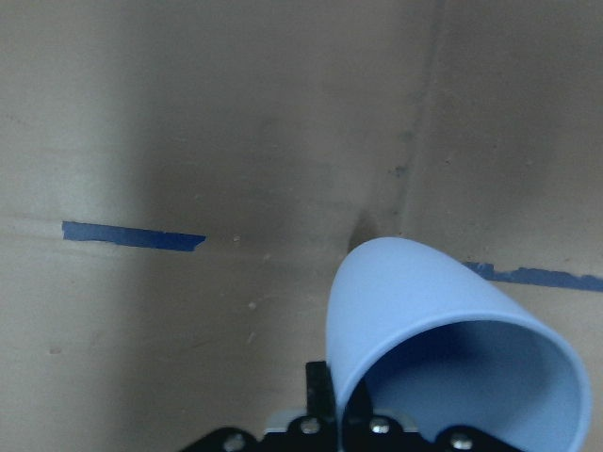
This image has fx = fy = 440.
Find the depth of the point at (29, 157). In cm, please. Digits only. 22.0
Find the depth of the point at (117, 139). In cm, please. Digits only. 22.1
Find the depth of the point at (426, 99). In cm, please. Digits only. 22.7
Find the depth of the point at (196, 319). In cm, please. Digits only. 25.0
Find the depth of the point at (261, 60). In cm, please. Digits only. 21.6
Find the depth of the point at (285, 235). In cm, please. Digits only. 24.1
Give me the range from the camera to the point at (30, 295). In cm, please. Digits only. 23.9
